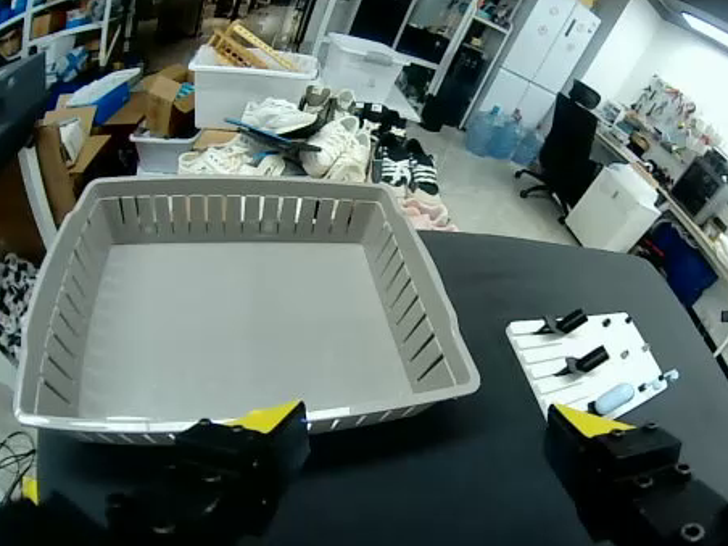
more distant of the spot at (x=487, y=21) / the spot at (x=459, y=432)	The spot at (x=487, y=21)
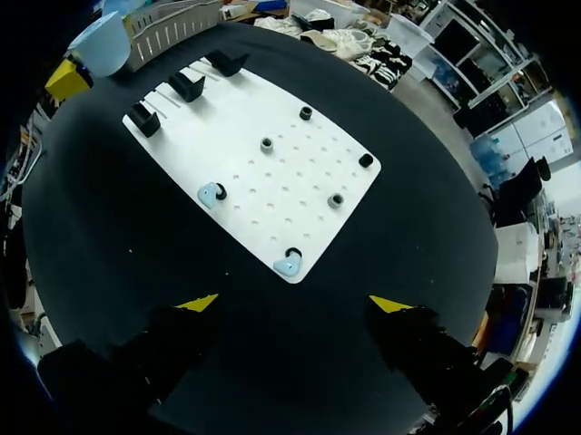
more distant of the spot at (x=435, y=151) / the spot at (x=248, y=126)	The spot at (x=435, y=151)
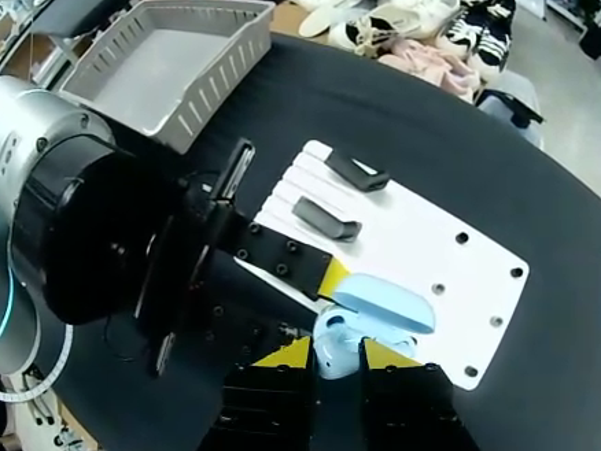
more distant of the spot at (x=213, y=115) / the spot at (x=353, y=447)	The spot at (x=213, y=115)
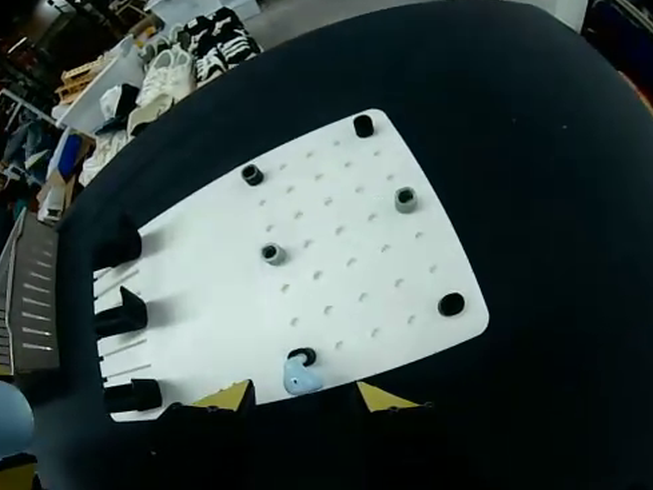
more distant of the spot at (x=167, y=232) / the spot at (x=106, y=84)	The spot at (x=106, y=84)
